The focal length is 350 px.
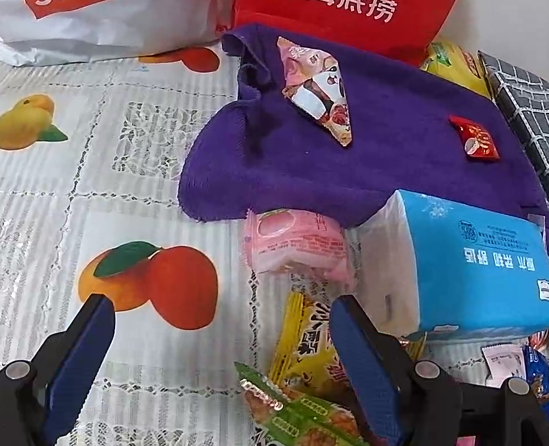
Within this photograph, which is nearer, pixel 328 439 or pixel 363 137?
pixel 328 439

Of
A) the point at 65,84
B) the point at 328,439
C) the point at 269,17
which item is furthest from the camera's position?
the point at 269,17

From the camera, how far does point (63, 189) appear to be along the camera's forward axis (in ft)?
0.676

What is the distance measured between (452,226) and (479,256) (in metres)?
0.026

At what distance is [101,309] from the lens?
9.7 cm

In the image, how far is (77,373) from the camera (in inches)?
2.92

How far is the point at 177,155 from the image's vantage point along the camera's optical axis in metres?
0.247

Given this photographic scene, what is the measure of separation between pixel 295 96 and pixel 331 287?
149mm

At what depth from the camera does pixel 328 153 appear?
0.280 meters

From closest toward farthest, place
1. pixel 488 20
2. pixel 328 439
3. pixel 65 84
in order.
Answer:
pixel 328 439, pixel 65 84, pixel 488 20

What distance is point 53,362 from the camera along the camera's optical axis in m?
0.068

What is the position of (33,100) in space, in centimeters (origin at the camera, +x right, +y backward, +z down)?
(-20.8, -23.8, -10.8)

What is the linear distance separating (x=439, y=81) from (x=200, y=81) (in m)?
0.278

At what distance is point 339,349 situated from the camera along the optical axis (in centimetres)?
10.6

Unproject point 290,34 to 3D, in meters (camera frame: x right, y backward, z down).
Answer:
(0.022, -0.322, -0.192)

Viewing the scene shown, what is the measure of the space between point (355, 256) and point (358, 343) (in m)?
0.147

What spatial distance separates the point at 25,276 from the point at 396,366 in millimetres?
201

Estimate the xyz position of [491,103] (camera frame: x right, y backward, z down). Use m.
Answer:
(0.288, -0.370, -0.147)

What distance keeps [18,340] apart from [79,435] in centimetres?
6.4

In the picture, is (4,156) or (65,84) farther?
(65,84)

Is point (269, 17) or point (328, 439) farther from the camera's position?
point (269, 17)

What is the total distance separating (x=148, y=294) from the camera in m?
0.187

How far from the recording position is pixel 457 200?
295 millimetres
